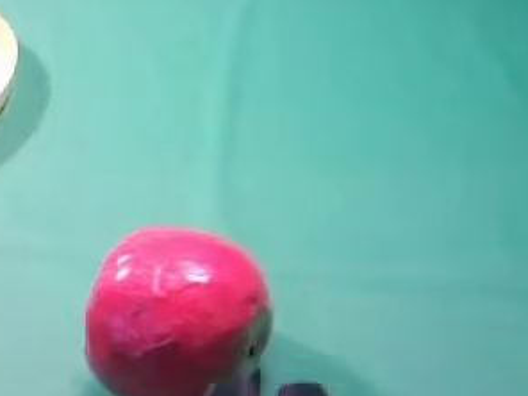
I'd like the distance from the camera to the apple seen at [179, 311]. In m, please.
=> The apple seen at [179, 311] lies at roughly 0.344 m from the camera.
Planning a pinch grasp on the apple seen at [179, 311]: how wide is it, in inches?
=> The apple seen at [179, 311] has a width of 3.1 in.
